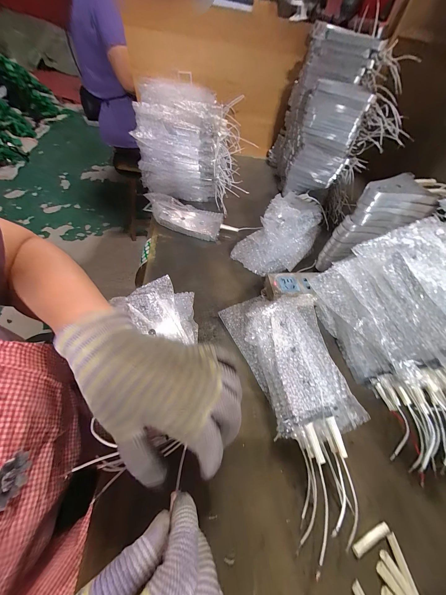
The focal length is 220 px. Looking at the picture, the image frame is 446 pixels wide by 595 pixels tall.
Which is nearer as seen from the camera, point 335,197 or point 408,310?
point 408,310

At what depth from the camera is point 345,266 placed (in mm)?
298

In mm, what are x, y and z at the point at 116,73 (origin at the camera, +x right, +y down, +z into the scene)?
(-416, -880, 859)

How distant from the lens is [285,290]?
1.190ft

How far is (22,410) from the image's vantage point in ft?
0.643

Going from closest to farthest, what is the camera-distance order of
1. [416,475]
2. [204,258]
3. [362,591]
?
[362,591]
[416,475]
[204,258]

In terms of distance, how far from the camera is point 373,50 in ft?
1.288

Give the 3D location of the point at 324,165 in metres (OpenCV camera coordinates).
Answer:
(0.221, -0.287, 0.476)

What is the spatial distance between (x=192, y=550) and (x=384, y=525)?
22.3cm

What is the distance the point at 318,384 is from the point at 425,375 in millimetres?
118

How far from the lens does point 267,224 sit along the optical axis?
37.1cm

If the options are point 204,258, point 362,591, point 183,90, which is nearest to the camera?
point 362,591

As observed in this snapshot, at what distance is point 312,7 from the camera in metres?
0.799

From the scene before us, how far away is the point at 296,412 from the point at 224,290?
0.733 ft

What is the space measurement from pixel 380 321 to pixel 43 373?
37.7cm

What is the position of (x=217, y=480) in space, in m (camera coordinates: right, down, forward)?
(-0.006, 0.200, 0.239)

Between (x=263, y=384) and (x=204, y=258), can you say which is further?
(x=204, y=258)

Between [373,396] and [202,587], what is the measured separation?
0.287 metres

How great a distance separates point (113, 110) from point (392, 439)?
1.384 m

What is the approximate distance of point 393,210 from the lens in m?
0.318

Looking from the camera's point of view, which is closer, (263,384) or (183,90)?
(263,384)

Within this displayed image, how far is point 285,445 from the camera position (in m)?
0.265

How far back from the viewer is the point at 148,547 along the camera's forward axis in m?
0.145
